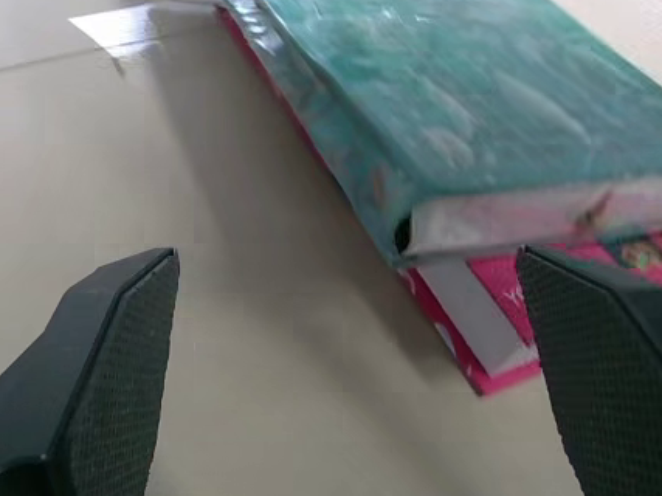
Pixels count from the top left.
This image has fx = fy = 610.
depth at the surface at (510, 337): 7 in
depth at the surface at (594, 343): 3 in
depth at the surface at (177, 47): 10 in
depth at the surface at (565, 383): 4 in
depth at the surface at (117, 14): 10 in
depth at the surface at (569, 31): 11 in
